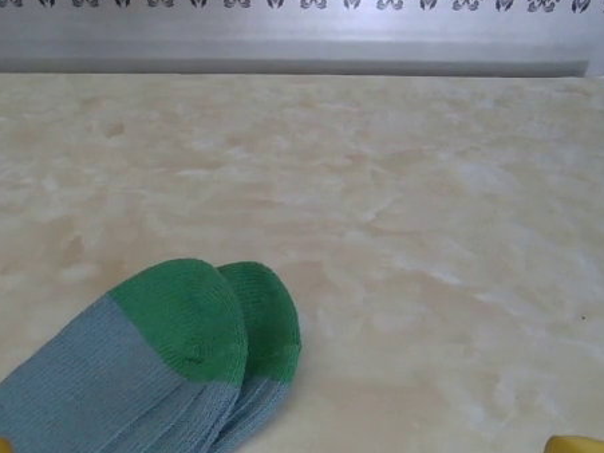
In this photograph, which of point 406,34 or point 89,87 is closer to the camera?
point 89,87

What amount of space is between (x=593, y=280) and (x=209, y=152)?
0.223 m

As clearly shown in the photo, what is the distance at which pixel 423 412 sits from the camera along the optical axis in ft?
0.654

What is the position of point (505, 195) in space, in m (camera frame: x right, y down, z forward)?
(0.116, -0.018, 0.308)

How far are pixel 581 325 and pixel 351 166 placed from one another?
15.1 cm

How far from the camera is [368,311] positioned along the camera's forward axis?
237 mm

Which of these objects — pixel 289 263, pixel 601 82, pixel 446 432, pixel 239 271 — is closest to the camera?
pixel 446 432

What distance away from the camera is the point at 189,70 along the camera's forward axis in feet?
1.466

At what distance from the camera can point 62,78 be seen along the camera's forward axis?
400mm

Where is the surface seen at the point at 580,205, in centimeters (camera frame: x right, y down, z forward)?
(15.7, -1.1, 30.4)

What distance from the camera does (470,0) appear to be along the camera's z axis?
1.397ft

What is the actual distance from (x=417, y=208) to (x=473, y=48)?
0.217m

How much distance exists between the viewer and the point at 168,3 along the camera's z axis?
0.418 metres

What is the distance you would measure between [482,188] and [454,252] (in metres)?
0.063

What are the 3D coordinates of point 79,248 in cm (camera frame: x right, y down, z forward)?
(-11.2, 1.1, 26.0)

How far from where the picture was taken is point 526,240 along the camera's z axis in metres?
0.279

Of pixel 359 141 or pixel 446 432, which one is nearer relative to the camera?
pixel 446 432

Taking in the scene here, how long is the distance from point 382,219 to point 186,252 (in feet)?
0.346

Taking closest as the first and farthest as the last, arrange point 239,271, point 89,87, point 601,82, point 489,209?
point 239,271
point 489,209
point 89,87
point 601,82

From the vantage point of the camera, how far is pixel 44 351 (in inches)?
7.80

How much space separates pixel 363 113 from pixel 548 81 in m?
0.159

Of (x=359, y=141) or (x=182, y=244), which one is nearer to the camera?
(x=182, y=244)

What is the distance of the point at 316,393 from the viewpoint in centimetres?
20.3
